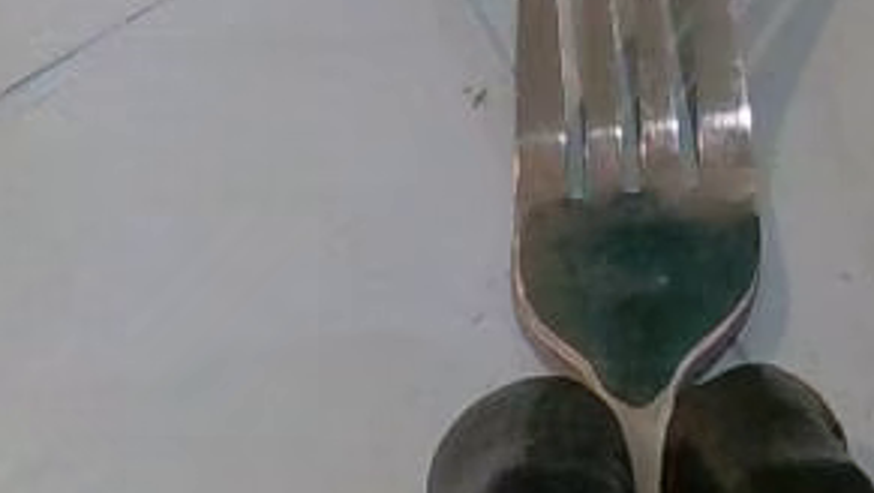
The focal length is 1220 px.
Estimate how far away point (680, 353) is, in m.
0.11
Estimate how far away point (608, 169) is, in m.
0.12
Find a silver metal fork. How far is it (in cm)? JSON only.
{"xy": [635, 254], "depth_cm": 11.5}
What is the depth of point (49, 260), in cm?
12.4
